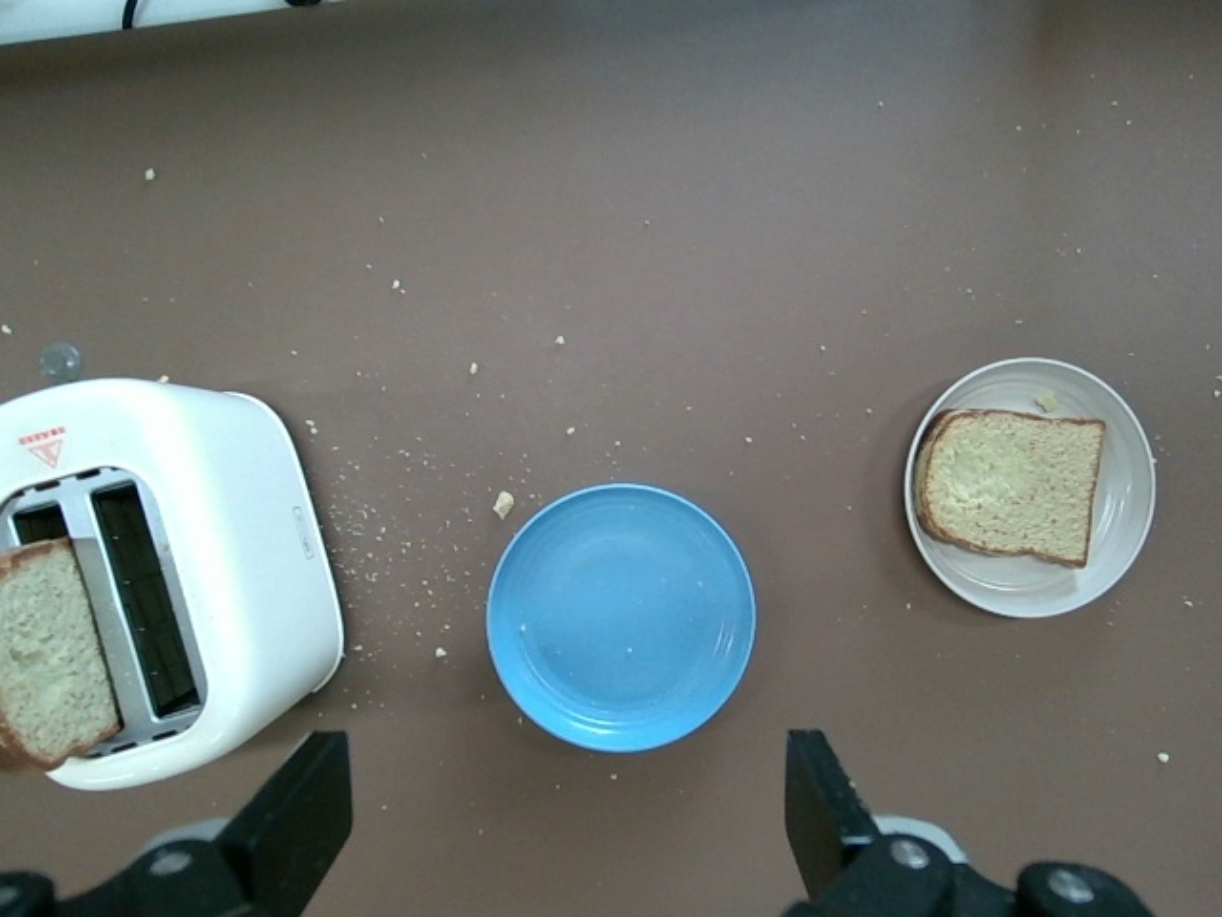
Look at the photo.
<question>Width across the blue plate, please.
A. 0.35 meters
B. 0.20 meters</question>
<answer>B.</answer>
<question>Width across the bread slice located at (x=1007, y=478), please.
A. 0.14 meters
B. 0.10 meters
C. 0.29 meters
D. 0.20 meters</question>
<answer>A.</answer>
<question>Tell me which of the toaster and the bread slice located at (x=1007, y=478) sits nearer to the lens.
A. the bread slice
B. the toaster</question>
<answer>B.</answer>
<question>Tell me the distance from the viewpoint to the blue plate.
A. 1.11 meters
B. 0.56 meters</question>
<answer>B.</answer>
